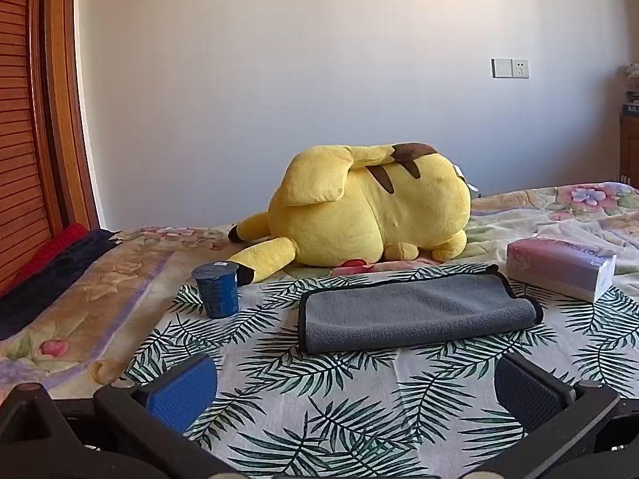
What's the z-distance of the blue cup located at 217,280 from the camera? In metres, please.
0.566 m, roughly.
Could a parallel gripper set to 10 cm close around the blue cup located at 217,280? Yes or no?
Yes.
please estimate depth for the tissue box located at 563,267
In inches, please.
The depth is 22.2 in.
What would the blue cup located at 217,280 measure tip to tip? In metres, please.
Somewhere around 0.079 m.
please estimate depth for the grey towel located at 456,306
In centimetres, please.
Approximately 54.4 cm.
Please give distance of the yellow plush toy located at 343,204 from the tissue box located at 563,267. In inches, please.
About 15.3 in.
